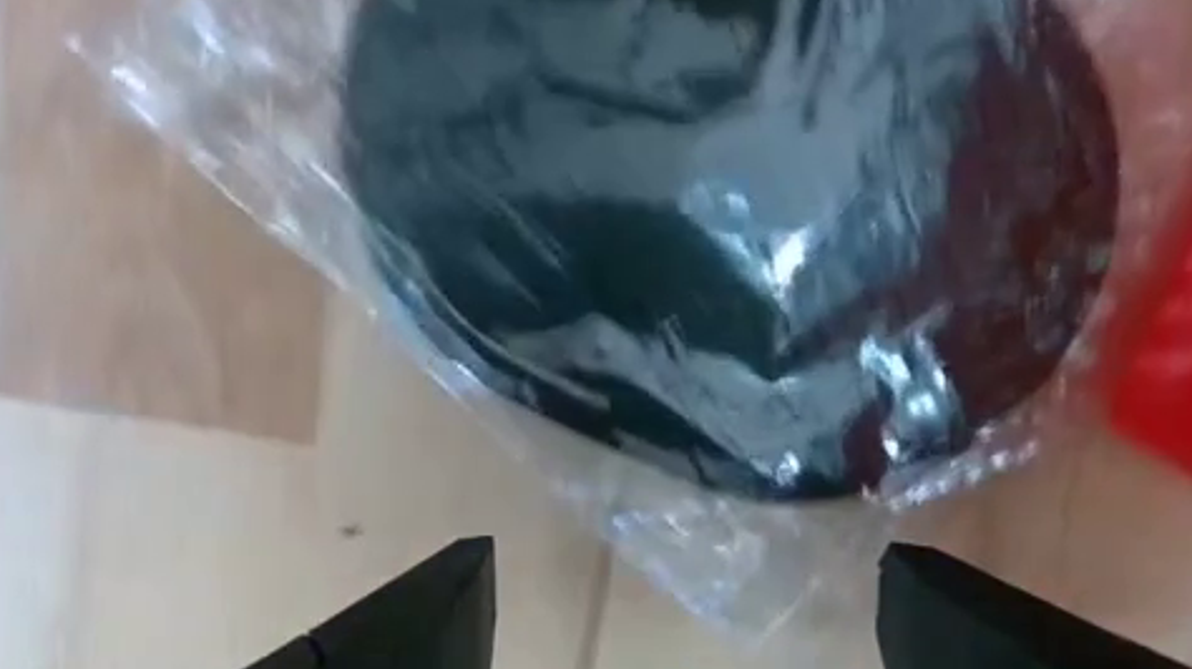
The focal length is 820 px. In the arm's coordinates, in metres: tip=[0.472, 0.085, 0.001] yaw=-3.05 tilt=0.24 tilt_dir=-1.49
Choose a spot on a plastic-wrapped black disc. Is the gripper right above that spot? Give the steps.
Plastic-wrapped black disc: at (735, 189)
Where the gripper would land: (684, 554)
Gap right in the picture ≈ 0.006 m
Gap up in the picture ≈ 0.050 m
Picture right, in the arm's axes = (cos(yaw), sin(yaw)) = (cos(-3.05), sin(-3.05)) = (-0.996, -0.091)
Picture up, in the arm's axes = (-sin(yaw), cos(yaw)) = (0.091, -0.996)
Move = gap right · picture right + gap up · picture up = 0.006 · (-0.996, -0.091) + 0.050 · (0.091, -0.996) = (-0.001, -0.050) m
Target = tip + move = (0.472, 0.085) + (-0.001, -0.050) = (0.471, 0.035) m
Distance to move = √((-0.001)² + (-0.050)²) = 0.050 m
Lined up (within 0.02 m)? 0.050 ≥ 0.02, so no
